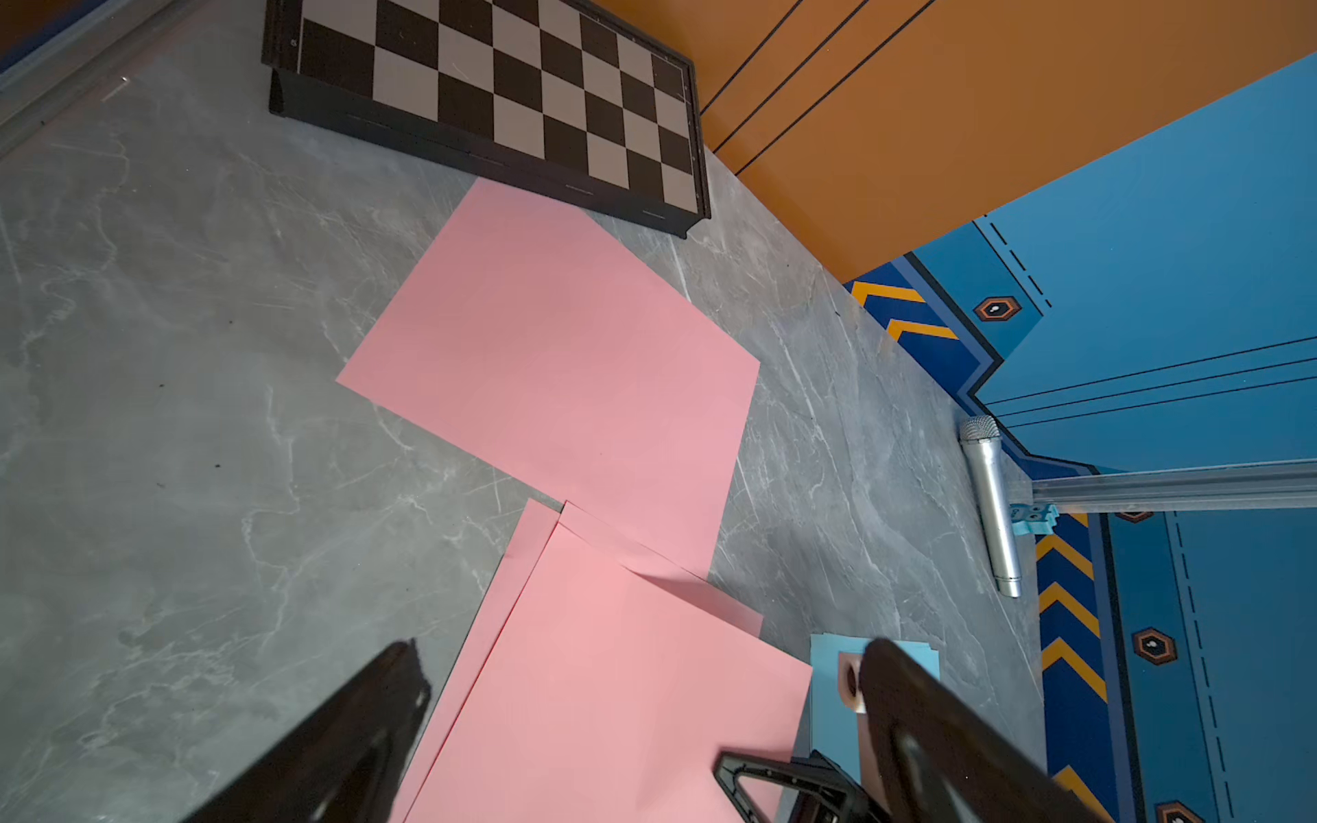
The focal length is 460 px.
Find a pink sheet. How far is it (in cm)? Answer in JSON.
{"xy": [642, 561], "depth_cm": 34.9}
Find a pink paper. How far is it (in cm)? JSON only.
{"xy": [537, 350], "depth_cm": 33.7}
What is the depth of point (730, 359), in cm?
44.7
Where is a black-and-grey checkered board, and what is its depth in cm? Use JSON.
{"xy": [523, 73], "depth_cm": 33.3}
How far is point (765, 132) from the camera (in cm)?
48.1
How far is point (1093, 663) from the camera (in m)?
0.70
